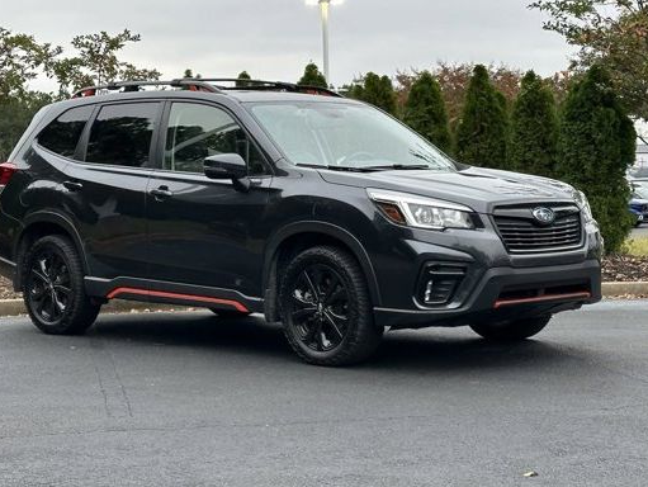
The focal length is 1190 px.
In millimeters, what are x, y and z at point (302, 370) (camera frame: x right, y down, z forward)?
(-147, 867, 8100)

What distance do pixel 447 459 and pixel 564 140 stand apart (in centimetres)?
1102

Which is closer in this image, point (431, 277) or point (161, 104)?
point (431, 277)

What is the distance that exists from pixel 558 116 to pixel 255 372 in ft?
33.5

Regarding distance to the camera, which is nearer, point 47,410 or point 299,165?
point 47,410

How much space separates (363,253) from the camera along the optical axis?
7.85 metres

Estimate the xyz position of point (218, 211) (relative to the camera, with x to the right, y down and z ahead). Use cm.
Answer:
(-77, -24, 865)

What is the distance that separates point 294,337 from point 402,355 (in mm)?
936

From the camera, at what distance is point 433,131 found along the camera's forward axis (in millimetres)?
17637

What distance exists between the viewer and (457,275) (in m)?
7.68

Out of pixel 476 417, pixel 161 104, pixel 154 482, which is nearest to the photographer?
pixel 154 482

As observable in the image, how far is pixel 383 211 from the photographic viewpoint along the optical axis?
781cm

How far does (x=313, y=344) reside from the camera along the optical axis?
8226 mm

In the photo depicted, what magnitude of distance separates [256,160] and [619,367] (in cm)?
292

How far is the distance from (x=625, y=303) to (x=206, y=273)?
514 cm

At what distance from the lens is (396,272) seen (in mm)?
7726

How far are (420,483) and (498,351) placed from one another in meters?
3.84

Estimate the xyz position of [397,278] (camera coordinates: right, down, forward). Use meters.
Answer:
(0.48, 0.23, 7.72)

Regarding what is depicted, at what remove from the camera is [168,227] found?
29.4ft

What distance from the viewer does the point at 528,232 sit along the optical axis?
7880 mm

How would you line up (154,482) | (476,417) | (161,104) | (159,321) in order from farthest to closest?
1. (159,321)
2. (161,104)
3. (476,417)
4. (154,482)

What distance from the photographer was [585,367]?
322 inches

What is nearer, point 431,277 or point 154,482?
point 154,482
